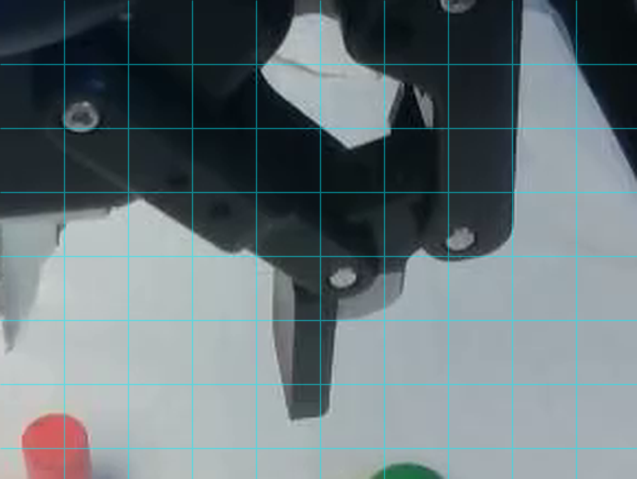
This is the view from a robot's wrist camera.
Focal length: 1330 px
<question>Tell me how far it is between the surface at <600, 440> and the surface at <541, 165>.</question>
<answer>21.2 cm</answer>
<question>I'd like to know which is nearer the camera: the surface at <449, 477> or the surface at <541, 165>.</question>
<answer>the surface at <449, 477></answer>
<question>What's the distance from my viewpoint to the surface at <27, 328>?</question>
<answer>69.8 cm</answer>
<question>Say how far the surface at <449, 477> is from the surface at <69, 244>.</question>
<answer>25.2 cm</answer>
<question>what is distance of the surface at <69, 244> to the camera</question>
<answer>74.9 cm</answer>
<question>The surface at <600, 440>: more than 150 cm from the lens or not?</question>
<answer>nope</answer>
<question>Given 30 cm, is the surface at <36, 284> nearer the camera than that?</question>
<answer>nope</answer>
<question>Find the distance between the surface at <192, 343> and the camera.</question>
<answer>70.1 cm</answer>
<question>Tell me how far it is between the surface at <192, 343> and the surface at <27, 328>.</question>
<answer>8.8 cm</answer>
